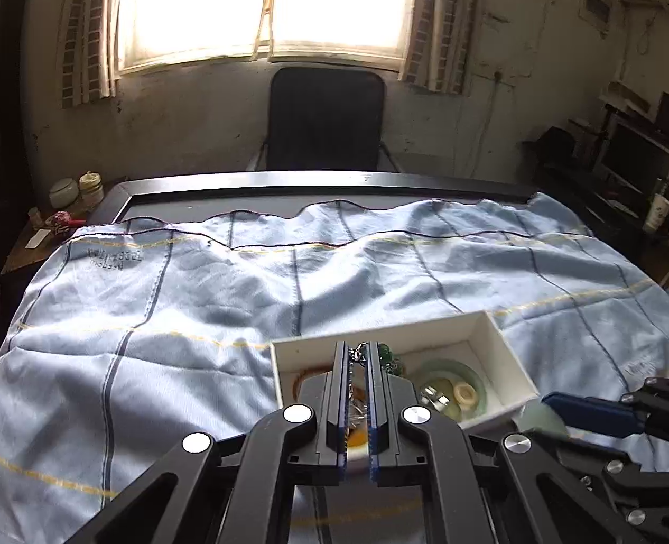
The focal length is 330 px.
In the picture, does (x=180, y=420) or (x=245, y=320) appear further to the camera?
(x=245, y=320)

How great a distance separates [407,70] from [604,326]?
1.049 meters

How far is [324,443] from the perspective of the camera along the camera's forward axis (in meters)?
0.074

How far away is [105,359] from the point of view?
0.216 metres

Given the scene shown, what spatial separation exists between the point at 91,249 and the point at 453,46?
46.64 inches

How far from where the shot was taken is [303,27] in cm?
93.4

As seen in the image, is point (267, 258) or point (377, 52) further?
point (377, 52)

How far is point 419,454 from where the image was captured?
6.8 cm

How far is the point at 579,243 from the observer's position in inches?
17.91

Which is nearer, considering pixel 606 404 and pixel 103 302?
pixel 606 404

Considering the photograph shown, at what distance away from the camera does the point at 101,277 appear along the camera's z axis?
1.068 ft

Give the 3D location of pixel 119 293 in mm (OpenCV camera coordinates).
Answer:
(-247, 25, 313)

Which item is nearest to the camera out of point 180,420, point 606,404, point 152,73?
point 606,404

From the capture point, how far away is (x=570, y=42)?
3.154 feet

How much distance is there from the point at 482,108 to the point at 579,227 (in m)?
0.961

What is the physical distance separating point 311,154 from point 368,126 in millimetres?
239

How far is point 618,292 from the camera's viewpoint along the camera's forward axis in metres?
0.343

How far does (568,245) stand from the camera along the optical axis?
1.467ft

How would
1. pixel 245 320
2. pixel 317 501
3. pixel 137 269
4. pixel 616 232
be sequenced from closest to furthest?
pixel 317 501, pixel 245 320, pixel 137 269, pixel 616 232

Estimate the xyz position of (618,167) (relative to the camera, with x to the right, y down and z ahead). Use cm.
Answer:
(141.5, -53.1, 110.3)

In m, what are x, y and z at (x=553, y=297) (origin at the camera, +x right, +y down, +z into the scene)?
(0.262, 0.032, 0.326)

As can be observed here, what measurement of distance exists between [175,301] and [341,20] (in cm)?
115.0

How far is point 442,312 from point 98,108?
140.4cm
